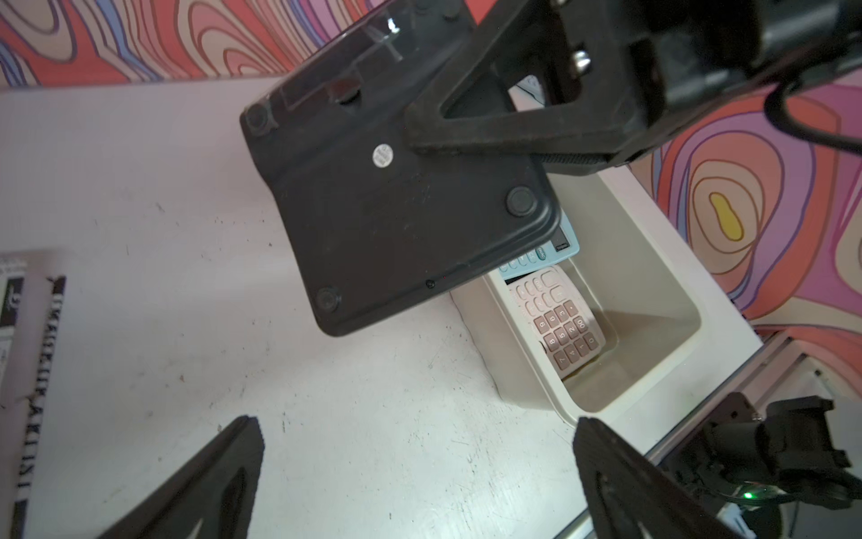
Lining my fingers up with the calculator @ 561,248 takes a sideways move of 16.5 centimetres to the right.
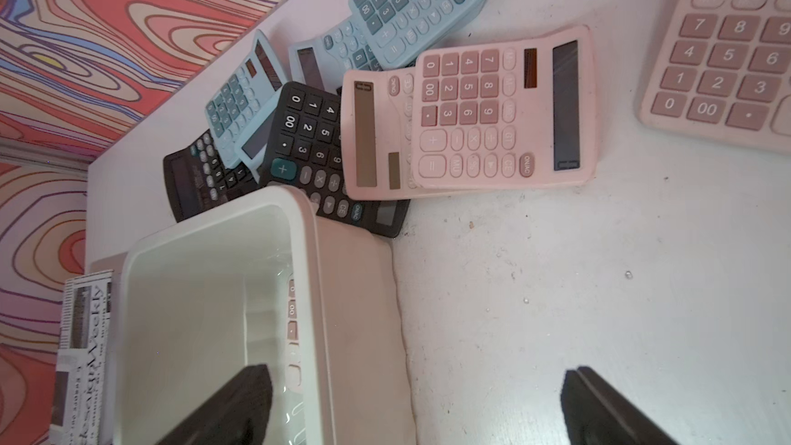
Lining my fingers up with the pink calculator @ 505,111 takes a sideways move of 6.7 centimetres to the right.
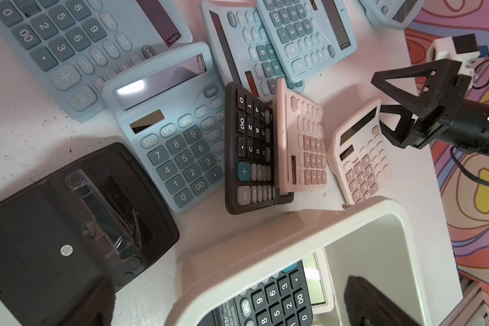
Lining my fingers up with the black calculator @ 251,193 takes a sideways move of 1.1 centimetres to the right.
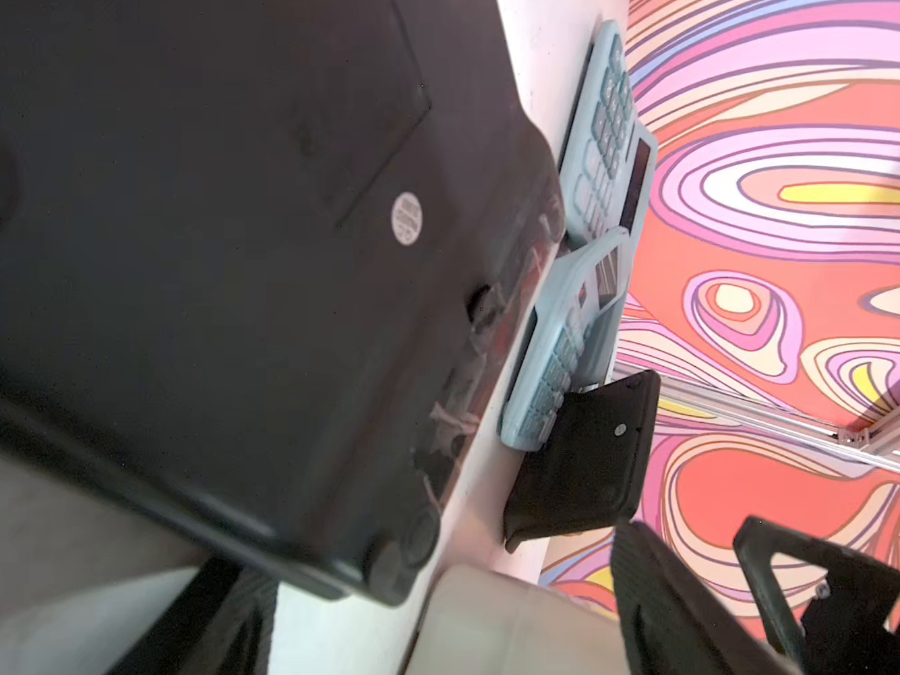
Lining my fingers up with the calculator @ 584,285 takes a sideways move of 7.7 centimetres to the right.
